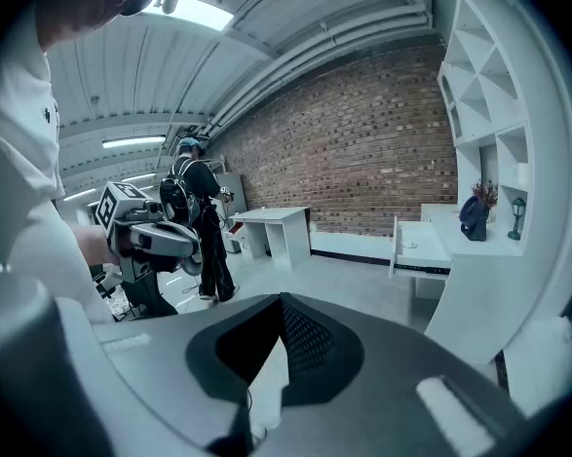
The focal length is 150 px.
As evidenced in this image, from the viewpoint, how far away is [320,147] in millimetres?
1694

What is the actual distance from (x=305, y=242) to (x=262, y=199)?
3.839 feet

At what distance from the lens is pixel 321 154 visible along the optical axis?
5.639ft

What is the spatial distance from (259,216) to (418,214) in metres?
1.92

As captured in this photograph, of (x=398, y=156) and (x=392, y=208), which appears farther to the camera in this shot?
(x=392, y=208)

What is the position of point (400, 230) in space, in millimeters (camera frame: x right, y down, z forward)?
(880, 19, 980)

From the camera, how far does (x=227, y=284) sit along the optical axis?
149.3cm

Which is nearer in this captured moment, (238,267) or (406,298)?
(406,298)

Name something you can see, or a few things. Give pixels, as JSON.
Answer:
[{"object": "person", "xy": [198, 212]}]

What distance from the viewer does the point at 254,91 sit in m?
1.64

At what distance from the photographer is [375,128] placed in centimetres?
123.2

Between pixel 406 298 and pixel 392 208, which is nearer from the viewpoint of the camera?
pixel 406 298

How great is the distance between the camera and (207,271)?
4.589 ft

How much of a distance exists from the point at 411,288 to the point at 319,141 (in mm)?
1946

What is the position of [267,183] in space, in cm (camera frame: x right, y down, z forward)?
(-31.7, -77.3, 245.5)

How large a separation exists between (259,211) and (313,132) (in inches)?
56.65

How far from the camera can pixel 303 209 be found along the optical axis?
197.5 centimetres

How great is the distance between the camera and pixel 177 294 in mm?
1587
